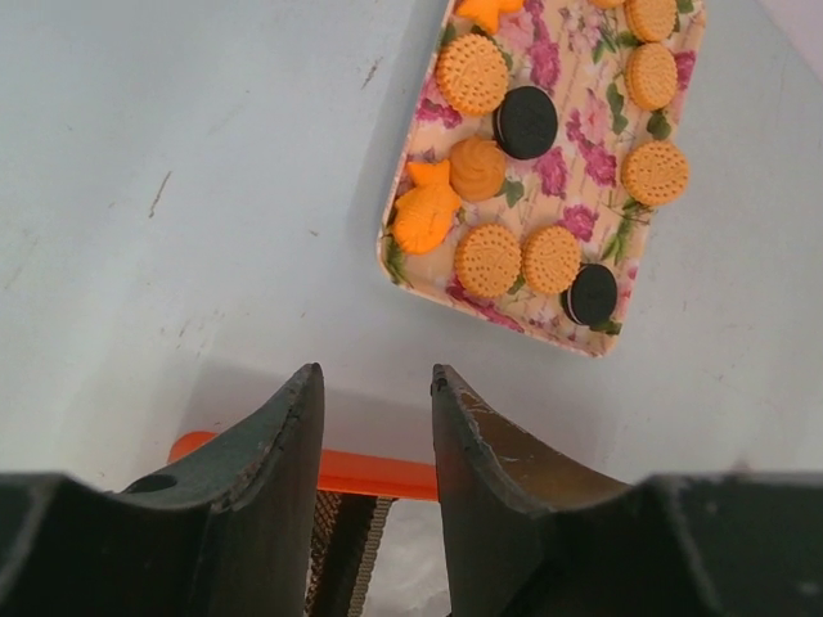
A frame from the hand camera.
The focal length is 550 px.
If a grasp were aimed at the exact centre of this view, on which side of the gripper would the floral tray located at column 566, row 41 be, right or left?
Right
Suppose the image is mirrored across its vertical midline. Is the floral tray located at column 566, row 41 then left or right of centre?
Left
